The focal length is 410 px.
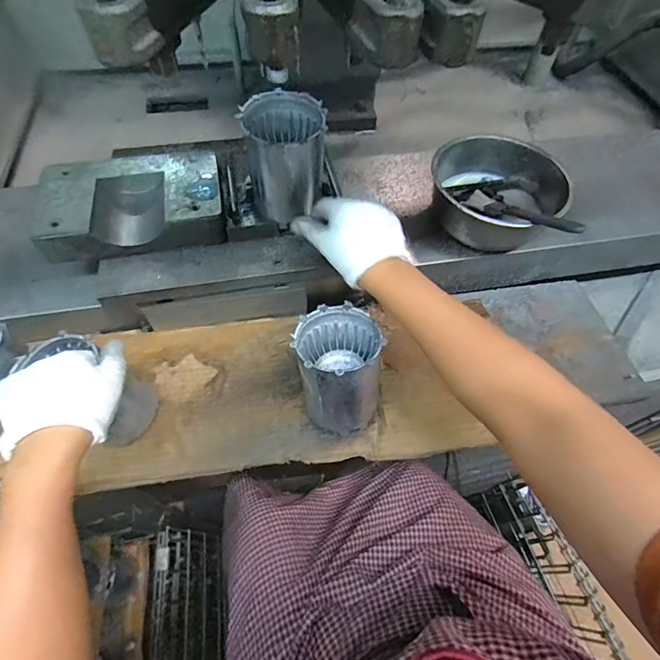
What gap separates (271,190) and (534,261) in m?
0.408

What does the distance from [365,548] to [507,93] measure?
1060mm

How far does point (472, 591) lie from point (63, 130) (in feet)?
3.683

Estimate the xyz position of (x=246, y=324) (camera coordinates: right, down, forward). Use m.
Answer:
(-0.116, -0.008, 0.569)

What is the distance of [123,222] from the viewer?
0.490m

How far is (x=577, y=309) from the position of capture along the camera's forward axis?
59.9 cm

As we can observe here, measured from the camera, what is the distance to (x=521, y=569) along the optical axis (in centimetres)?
53.1

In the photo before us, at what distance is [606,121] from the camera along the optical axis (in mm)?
1024

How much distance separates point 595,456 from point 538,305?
0.360 m

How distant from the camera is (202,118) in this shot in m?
0.975

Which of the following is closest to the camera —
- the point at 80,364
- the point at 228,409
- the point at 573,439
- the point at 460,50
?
the point at 460,50

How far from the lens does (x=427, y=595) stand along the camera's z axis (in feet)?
1.587

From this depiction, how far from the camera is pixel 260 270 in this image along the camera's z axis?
502mm

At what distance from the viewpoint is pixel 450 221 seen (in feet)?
1.903

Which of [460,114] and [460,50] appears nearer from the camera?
[460,50]

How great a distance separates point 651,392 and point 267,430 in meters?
0.500

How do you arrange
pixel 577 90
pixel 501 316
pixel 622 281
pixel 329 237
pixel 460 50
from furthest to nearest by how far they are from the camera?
pixel 577 90 → pixel 622 281 → pixel 501 316 → pixel 329 237 → pixel 460 50

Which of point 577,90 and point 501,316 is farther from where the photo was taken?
point 577,90

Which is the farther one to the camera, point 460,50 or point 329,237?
point 329,237

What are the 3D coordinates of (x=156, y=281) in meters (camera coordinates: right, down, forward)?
(-0.207, -0.059, 0.486)

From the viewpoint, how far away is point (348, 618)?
18.84 inches

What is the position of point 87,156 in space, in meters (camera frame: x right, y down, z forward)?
(-0.516, -0.369, 0.865)

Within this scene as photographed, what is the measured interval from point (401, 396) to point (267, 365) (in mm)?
180
